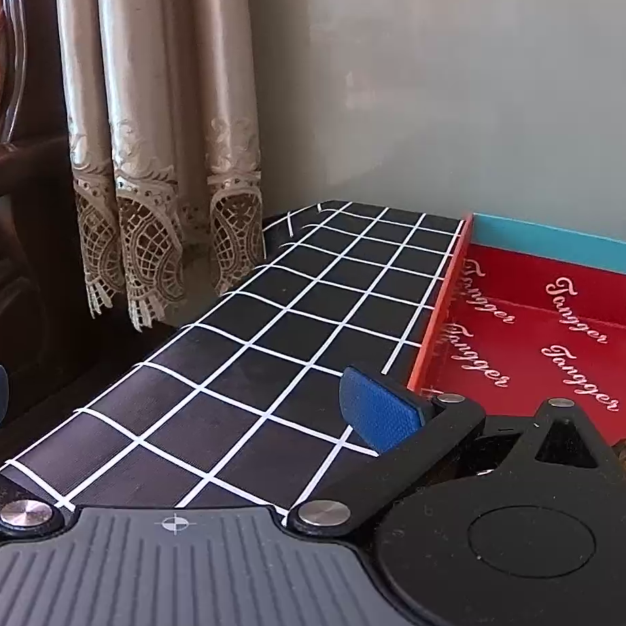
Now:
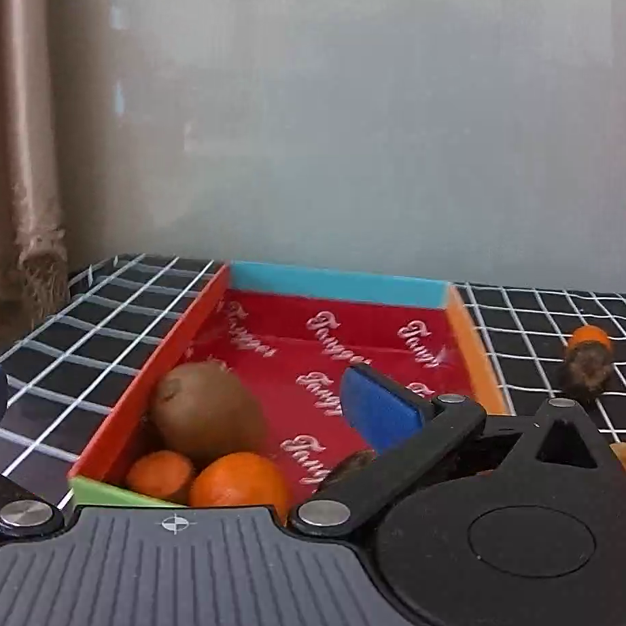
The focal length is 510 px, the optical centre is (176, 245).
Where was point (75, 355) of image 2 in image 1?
[296, 310]
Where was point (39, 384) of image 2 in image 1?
[260, 342]
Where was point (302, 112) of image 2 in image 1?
[519, 57]
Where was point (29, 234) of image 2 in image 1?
[225, 173]
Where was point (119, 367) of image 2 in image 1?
[349, 326]
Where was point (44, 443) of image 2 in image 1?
[277, 412]
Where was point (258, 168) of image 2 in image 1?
[473, 114]
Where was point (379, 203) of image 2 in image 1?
[594, 163]
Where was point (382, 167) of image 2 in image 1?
[598, 124]
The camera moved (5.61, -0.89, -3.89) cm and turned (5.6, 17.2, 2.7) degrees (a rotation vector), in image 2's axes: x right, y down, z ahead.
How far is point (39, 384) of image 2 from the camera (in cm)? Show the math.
Same point in image 1: (260, 342)
Lens distortion: too large to triangulate
Estimated depth ≈ 31.6 cm
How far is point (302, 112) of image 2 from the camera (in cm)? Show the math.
Same point in image 1: (519, 57)
Lens distortion: too large to triangulate
Estimated depth ≈ 51.0 cm
